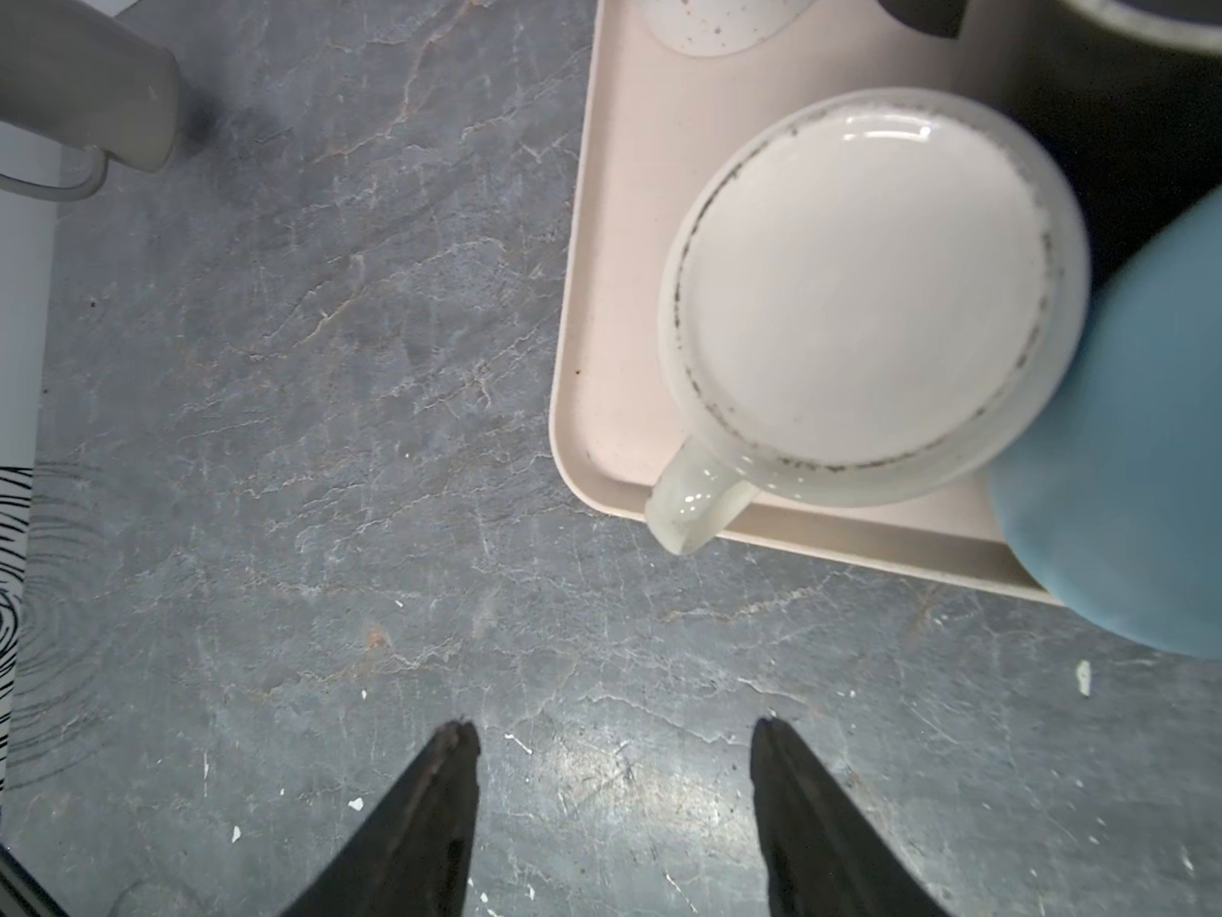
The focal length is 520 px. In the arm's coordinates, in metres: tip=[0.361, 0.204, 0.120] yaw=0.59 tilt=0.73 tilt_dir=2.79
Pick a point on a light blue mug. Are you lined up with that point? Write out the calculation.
Light blue mug: at (1184, 486)
Spot straight below the gripper: (745, 624)
Error right in the picture ≈ 0.088 m
Error up in the picture ≈ 0.043 m
Picture right, in the arm's axes = (cos(yaw), sin(yaw)) = (cos(0.59), sin(0.59)) = (0.831, 0.556)
Picture up, in the arm's axes = (-sin(yaw), cos(yaw)) = (-0.556, 0.831)
Move = error right × picture right + error up × picture up = 0.088 × (0.831, 0.556) + 0.043 × (-0.556, 0.831) = (0.049, 0.085) m
Goal = tip + move = (0.361, 0.204) + (0.049, 0.085) = (0.410, 0.289) m
Length of the move = √(0.049² + 0.085²) = 0.098 m
Lined up (within 0.02 m)? 0.098 ≥ 0.02, so no
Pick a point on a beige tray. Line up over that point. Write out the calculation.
Beige tray: at (674, 112)
Spot straight below the gripper: (745, 624)
Error right in the picture ≈ -0.021 m
Error up in the picture ≈ 0.190 m
Picture right, in the arm's axes = (cos(yaw), sin(yaw)) = (cos(0.59), sin(0.59)) = (0.831, 0.556)
Picture up, in the arm's axes = (-sin(yaw), cos(yaw)) = (-0.556, 0.831)
Move = error right × picture right + error up × picture up = -0.021 × (0.831, 0.556) + 0.190 × (-0.556, 0.831) = (-0.123, 0.146) m
Goal = tip + move = (0.361, 0.204) + (-0.123, 0.146) = (0.238, 0.350) m
Length of the move = √((-0.123)² + 0.146²) = 0.191 m
Lined up before moving (within 0.02 m)? 0.191 ≥ 0.02, so no
